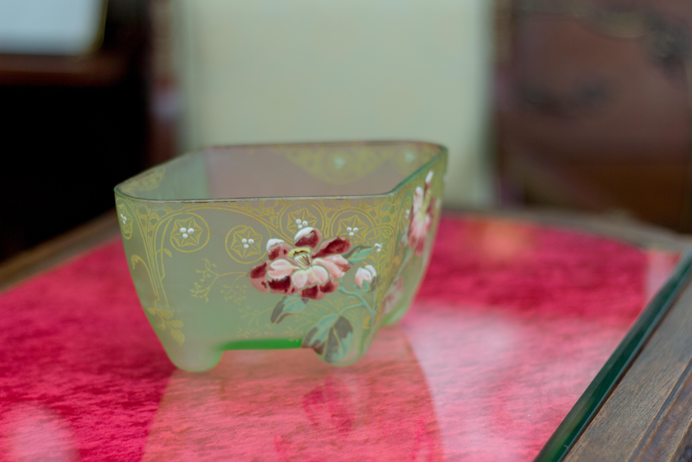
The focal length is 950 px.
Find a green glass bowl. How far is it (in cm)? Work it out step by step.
Location: (281, 244)
Edges: (131, 272), (439, 217)
Span in pixels = √((439 − 131)² + (272 − 217)²) = 313 px
Actual span ≈ 12.0 cm
Depth = focal length × actual span ÷ span in pixels = 950 × 12.0 ÷ 313 = 36.4 cm
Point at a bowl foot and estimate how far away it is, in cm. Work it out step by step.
Location: (195, 357)
Edges: (169, 358), (221, 356)
Span in pixels = √((221 − 169)² + (358 − 356)²) = 52 px
Actual span ≈ 2.1 cm
Depth = focal length × actual span ÷ span in pixels = 950 × 2.1 ÷ 52 = 38.4 cm
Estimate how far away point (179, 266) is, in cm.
35.8
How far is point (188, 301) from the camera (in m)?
0.36
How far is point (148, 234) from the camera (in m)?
0.35
